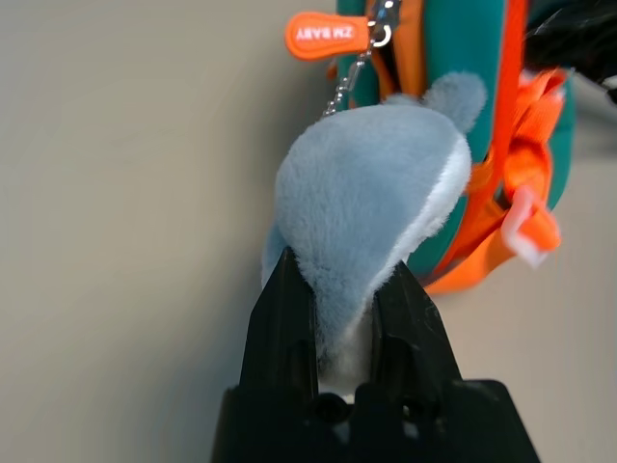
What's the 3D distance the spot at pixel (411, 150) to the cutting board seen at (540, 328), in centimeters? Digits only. No cutting board in view.
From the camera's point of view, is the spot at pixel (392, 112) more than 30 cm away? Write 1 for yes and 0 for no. 0
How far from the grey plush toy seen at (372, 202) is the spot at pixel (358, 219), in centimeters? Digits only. 0.6
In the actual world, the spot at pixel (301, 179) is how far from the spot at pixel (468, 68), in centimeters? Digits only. 7.1
